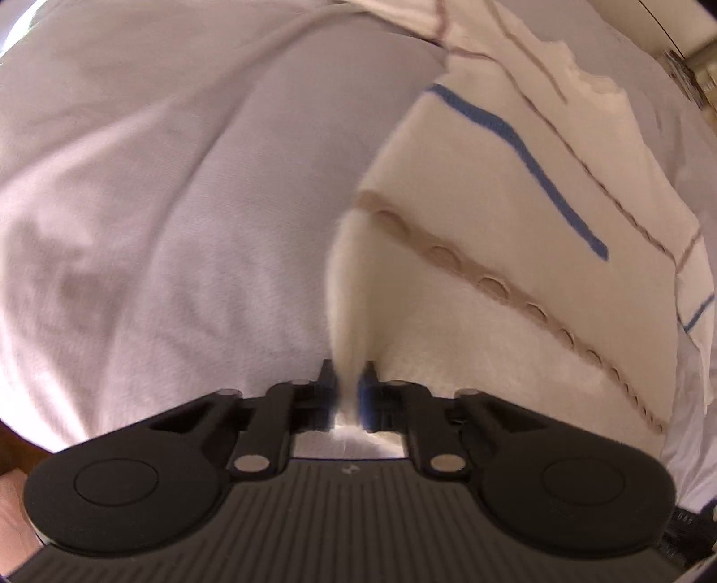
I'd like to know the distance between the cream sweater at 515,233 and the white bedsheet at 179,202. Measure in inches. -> approximately 7.8 inches
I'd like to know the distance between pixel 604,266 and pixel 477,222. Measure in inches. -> approximately 6.3 inches
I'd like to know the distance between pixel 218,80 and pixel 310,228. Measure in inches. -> approximately 4.7 inches
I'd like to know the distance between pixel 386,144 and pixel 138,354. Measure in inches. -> approximately 7.0 inches
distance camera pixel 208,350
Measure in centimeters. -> approximately 14.2 centimeters
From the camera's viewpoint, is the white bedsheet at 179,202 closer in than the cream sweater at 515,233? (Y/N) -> Y
